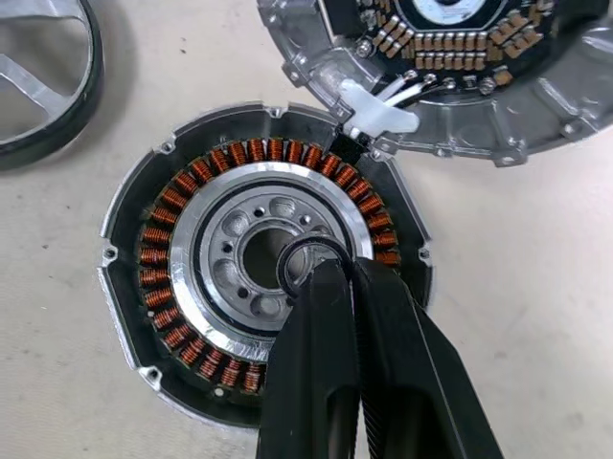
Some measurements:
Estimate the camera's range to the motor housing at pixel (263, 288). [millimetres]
Maybe 111 millimetres.
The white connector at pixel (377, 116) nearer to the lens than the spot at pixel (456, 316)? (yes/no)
yes
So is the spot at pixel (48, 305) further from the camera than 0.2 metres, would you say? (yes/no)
no
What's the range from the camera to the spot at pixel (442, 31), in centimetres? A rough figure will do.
9 centimetres, roughly.
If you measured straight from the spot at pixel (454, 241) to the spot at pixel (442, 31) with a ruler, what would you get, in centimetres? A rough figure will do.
It's about 8 centimetres.
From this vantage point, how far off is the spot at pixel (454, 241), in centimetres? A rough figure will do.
Roughly 15 centimetres from the viewpoint.
